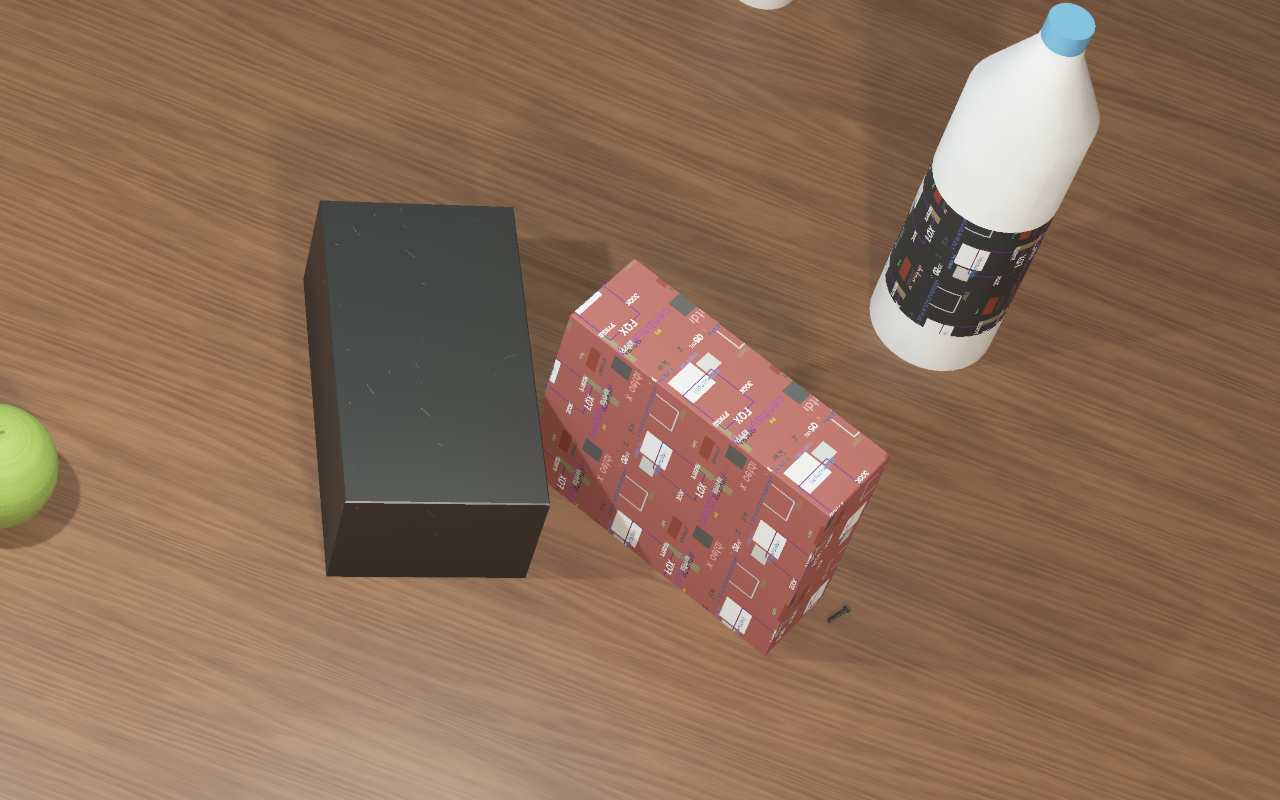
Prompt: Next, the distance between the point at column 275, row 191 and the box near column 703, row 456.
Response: about 0.40 metres

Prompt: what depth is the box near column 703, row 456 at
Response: about 1.99 metres

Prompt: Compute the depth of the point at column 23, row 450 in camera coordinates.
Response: about 1.97 metres

